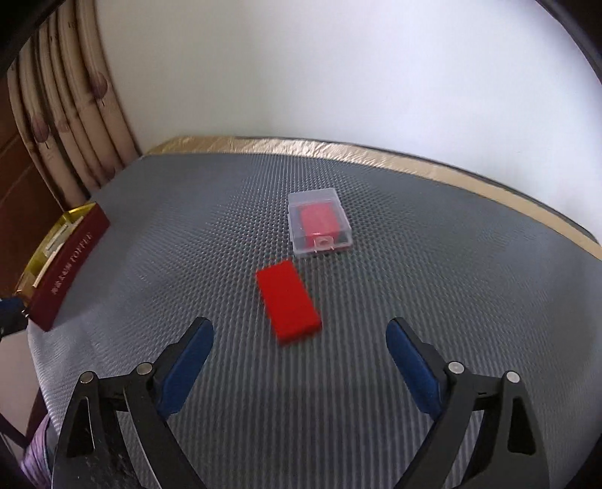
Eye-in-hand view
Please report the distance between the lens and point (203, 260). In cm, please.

roughly 20.2 cm

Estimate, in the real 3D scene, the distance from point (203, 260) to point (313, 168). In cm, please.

roughly 17.9 cm

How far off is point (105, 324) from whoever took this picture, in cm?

roughly 16.6 cm

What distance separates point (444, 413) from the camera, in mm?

roughly 47 mm

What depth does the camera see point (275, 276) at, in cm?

roughly 16.9 cm

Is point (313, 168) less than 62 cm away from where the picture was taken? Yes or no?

yes

